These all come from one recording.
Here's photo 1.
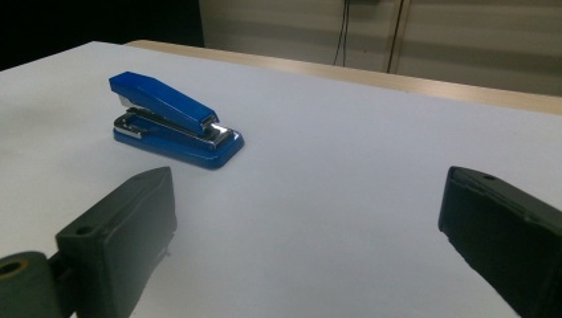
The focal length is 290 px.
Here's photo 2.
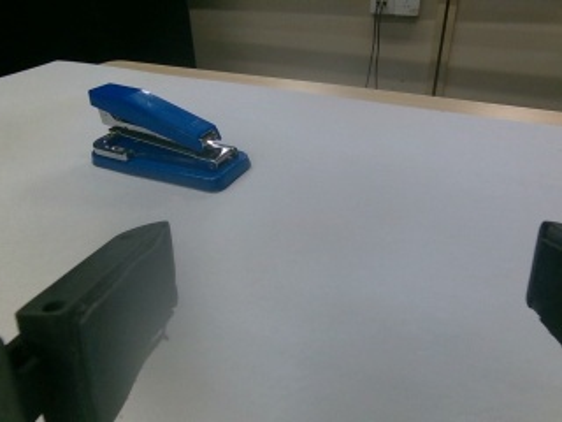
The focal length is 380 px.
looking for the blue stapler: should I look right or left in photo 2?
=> left
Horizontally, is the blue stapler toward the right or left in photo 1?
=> left
